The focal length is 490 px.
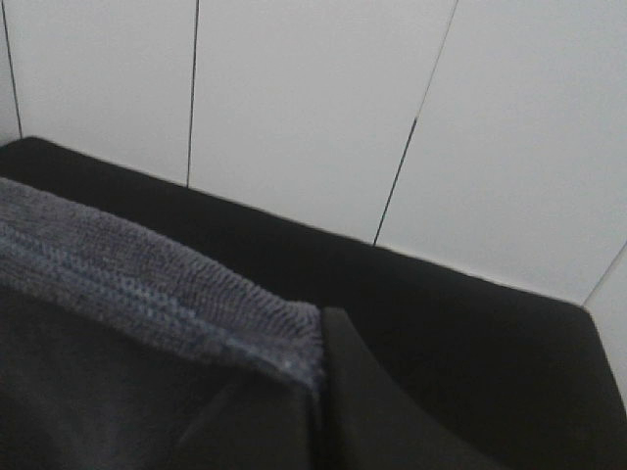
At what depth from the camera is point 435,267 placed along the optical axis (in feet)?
2.974

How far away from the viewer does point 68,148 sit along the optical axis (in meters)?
1.016

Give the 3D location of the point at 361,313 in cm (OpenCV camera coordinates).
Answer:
(7.4, 15.0, 77.0)

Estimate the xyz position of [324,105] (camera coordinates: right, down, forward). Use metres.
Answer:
(0.018, -0.186, 0.806)

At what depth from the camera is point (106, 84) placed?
3.033ft

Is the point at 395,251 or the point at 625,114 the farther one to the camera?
the point at 395,251

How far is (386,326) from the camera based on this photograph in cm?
75.9

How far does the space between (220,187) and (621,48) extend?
2.241 feet

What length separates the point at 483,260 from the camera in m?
0.852

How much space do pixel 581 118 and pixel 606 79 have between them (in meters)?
0.059

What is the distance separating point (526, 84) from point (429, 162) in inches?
7.01

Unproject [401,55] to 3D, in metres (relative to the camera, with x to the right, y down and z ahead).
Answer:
(0.130, -0.242, 0.731)

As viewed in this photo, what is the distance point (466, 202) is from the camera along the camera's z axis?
0.808m

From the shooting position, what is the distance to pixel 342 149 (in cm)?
83.6

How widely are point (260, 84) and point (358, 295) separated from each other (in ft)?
1.271

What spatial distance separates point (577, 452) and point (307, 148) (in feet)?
1.952

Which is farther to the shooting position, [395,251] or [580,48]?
[395,251]

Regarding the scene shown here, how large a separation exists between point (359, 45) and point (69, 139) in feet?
2.102

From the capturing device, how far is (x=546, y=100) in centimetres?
69.7

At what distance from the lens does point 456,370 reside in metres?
0.715
